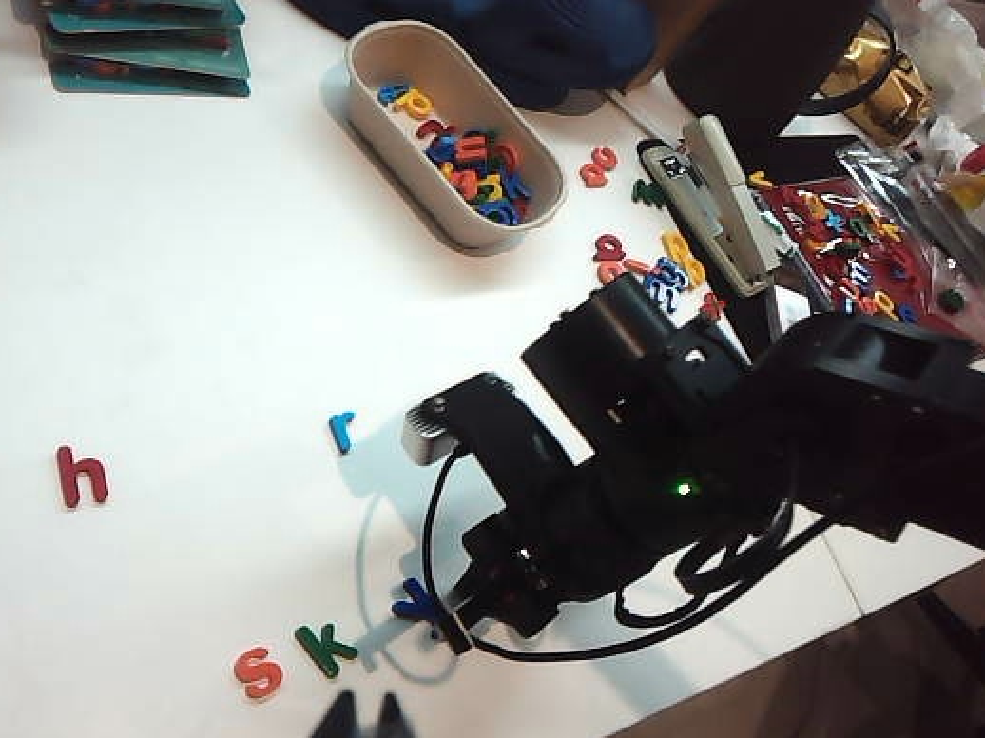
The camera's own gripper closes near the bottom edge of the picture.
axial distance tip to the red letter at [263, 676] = 24.5 centimetres
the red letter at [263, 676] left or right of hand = left
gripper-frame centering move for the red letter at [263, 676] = left by 8.8 centimetres, down by 26.5 centimetres
